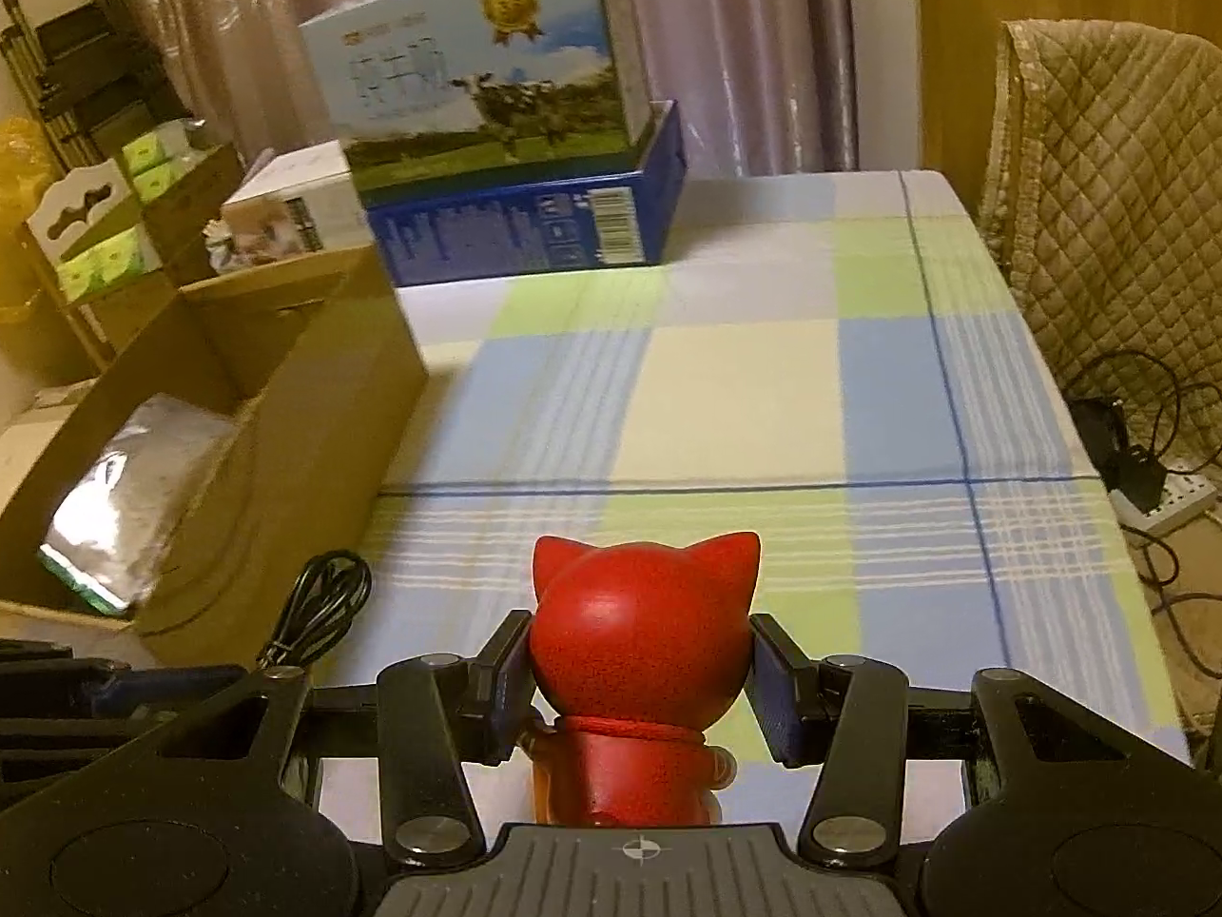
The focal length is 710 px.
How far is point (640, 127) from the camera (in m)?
0.590
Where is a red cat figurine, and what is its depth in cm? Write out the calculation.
Location: (643, 649)
Endpoints: (536, 679), (744, 679)
Size in the image = 744 - 536 = 208 px
Real size: about 3.6 cm
Distance = focal length * real size / size in the image = 710 * 3.6 / 208 = 12.3 cm
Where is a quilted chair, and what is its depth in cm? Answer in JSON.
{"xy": [1147, 202], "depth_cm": 58.5}
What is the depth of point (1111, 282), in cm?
65.3
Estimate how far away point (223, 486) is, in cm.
31.1
